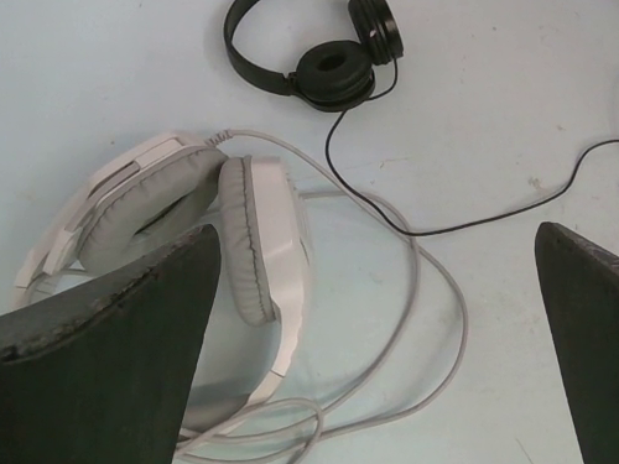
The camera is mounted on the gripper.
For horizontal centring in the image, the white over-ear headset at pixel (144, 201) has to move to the right.
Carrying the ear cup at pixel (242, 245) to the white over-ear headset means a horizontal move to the left in the frame.
